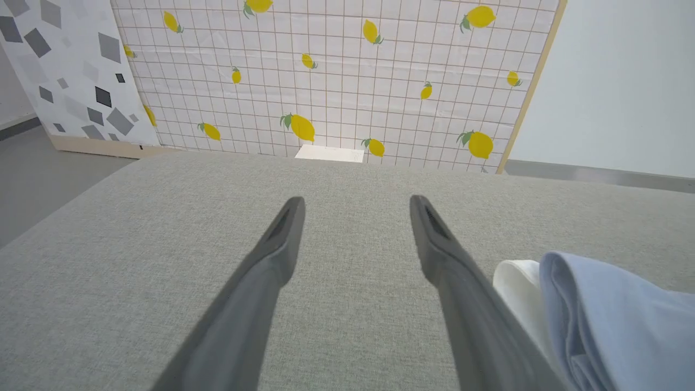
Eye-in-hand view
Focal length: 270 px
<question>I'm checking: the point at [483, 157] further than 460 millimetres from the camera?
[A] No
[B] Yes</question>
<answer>[B] Yes</answer>
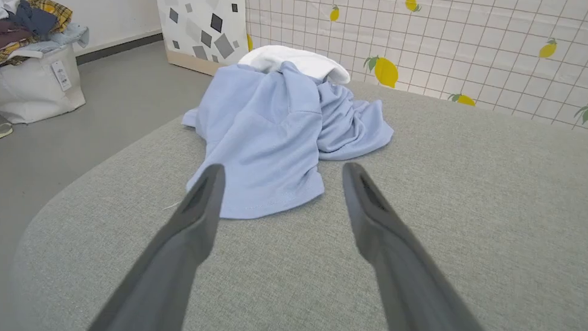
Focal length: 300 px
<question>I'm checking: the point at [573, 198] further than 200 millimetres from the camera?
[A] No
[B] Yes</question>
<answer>[B] Yes</answer>
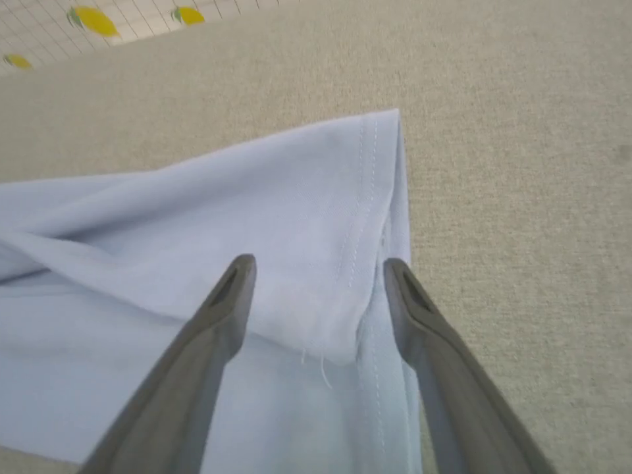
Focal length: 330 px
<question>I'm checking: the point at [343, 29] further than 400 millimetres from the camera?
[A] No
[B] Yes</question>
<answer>[A] No</answer>
